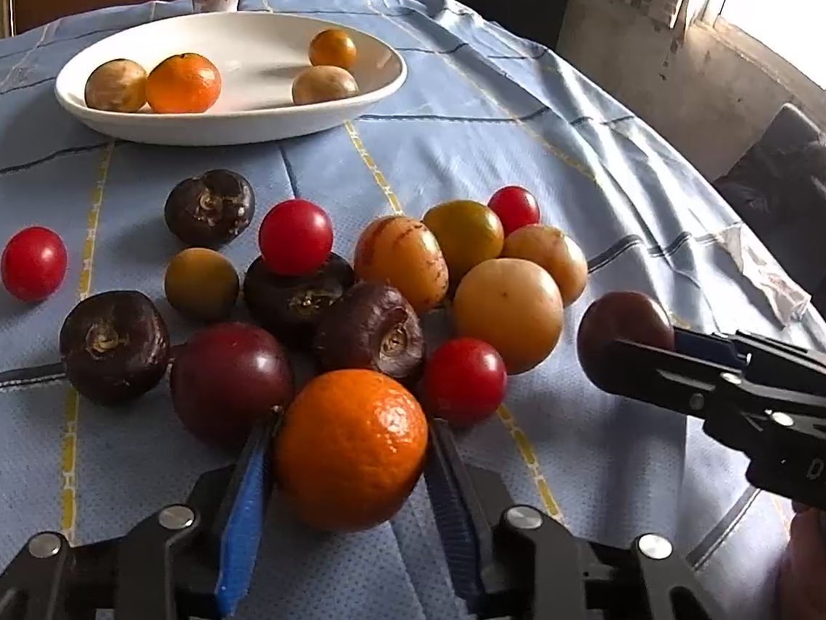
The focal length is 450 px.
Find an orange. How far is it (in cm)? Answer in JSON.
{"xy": [353, 436], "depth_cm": 10.3}
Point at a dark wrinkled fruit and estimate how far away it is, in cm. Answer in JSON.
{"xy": [114, 338], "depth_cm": 13.9}
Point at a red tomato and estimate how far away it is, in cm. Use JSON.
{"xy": [33, 265], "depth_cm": 15.1}
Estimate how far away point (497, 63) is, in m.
0.44
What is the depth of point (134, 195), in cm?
21.4
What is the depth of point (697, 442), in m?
0.16
